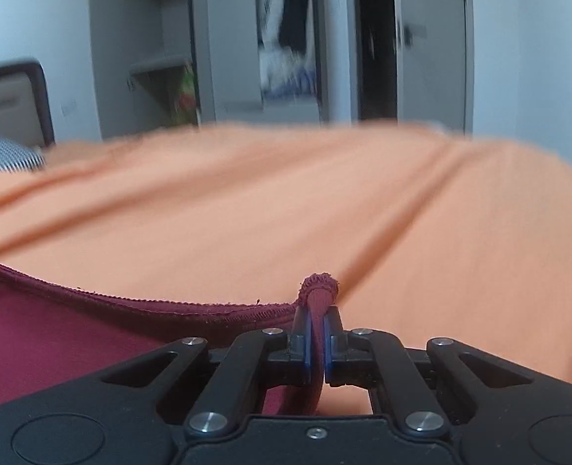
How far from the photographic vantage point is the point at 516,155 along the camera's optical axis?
521mm

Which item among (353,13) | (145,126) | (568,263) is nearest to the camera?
(568,263)

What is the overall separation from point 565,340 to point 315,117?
2636 millimetres

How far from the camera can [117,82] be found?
2714mm

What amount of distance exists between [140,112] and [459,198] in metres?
3.266

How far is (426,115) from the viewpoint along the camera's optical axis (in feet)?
7.031

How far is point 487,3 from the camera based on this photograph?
2.004 m

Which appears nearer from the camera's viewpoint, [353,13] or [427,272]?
[427,272]

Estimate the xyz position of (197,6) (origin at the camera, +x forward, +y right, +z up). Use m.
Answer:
(2.163, -0.654, 1.560)

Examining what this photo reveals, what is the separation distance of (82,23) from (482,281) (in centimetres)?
305.7

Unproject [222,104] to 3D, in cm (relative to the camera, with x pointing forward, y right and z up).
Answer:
(271.2, -50.2, 98.3)

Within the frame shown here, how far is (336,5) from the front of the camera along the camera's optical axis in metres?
2.260

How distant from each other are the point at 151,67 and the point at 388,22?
6.754ft

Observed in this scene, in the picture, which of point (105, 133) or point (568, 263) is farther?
point (105, 133)

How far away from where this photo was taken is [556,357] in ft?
0.550

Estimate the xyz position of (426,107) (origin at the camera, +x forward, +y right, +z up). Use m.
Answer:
(2.111, 0.880, 0.795)

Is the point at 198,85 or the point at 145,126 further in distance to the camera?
the point at 145,126

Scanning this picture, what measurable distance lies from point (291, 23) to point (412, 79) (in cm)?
112.3

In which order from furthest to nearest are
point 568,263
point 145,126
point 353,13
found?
point 145,126 > point 353,13 > point 568,263

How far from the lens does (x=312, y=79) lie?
253.8 cm

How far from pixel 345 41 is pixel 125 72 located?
6.185 ft

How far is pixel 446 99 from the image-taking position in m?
2.242

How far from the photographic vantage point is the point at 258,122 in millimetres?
2722
